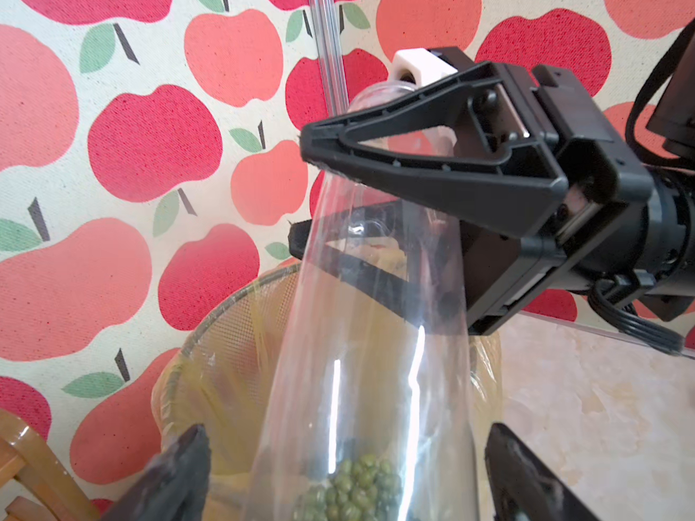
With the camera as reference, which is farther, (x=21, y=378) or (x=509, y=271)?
(x=21, y=378)

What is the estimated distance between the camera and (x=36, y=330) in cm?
40.8

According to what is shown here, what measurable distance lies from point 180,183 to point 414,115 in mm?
479

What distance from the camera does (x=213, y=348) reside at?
32.0 centimetres

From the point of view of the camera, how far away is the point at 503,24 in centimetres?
51.6

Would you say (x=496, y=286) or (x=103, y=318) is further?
(x=103, y=318)

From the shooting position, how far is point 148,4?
452 mm

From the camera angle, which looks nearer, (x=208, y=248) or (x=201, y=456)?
(x=201, y=456)

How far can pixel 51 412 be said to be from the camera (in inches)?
16.99

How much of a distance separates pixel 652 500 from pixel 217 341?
479 mm

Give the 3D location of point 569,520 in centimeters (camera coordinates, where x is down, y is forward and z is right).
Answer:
(4.3, 6.6, 4.0)

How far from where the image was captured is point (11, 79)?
1.184ft

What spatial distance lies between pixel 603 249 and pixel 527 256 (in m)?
0.036

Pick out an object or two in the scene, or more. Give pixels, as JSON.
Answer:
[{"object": "mung beans", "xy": [354, 506]}, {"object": "tall slim tube", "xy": [370, 334]}]

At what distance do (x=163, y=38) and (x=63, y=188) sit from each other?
230 mm

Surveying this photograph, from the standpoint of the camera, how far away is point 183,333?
0.555m

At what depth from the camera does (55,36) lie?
0.383 meters

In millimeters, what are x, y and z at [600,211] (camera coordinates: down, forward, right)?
(-15, 113, 81)
